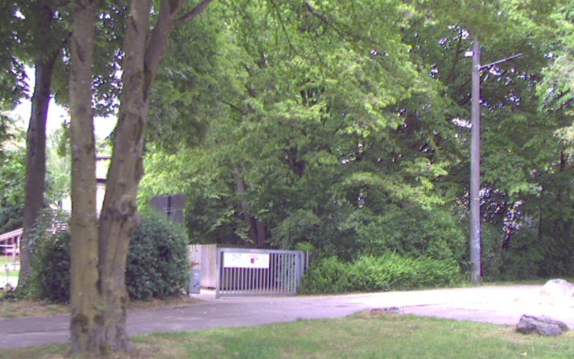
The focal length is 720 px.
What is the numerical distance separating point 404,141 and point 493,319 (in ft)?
50.5

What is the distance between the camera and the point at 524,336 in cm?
1099

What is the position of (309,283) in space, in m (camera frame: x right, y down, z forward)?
(0.65, 3.04, 21.94)

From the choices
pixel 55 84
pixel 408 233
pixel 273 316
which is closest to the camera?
pixel 273 316

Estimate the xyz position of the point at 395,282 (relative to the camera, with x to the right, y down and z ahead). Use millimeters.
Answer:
(3050, 2843, 20921)

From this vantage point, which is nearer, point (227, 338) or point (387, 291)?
point (227, 338)

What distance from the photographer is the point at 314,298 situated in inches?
707

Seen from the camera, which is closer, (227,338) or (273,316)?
(227,338)

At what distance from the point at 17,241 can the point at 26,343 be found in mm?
6164

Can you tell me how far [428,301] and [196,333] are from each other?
7802 mm

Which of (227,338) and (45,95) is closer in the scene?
(227,338)

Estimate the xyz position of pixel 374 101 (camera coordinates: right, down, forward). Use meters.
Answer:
(2.44, -2.10, 21.13)

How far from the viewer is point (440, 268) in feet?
73.1

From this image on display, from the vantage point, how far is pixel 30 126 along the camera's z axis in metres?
61.4

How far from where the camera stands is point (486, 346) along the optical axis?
30.1 ft

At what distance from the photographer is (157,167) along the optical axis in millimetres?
26015

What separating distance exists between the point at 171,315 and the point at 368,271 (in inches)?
347

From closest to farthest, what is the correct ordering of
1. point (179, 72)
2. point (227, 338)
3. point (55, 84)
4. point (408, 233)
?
point (227, 338) → point (179, 72) → point (55, 84) → point (408, 233)

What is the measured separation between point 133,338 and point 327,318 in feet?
13.5

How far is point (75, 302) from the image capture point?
25.7 feet

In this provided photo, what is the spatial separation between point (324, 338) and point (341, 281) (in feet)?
37.9

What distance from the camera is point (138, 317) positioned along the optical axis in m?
12.9

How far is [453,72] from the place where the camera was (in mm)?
27330
